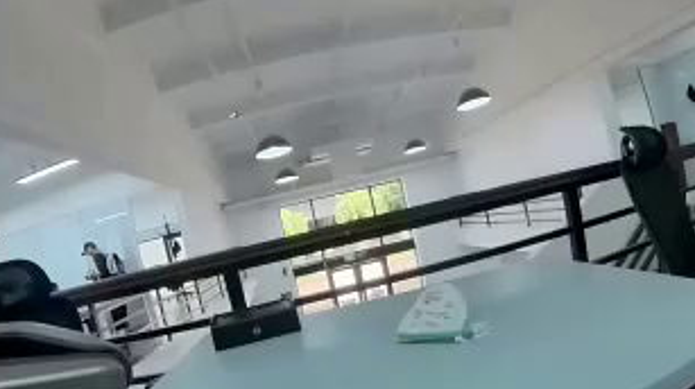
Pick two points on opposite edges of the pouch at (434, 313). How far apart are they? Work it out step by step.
Real span ~ 13.5 cm
Edges: (406, 313), (467, 313)
Apparent span = 467 - 406 = 61 px
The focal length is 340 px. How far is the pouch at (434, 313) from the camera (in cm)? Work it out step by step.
Depth = focal length * real span / apparent span = 340 * 13.5 / 61 = 75.2 cm
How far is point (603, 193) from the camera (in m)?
2.717
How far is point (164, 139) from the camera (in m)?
4.908
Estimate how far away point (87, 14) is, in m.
2.987
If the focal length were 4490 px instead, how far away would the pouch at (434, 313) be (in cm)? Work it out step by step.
Depth = focal length * real span / apparent span = 4490 * 13.5 / 61 = 993.7 cm
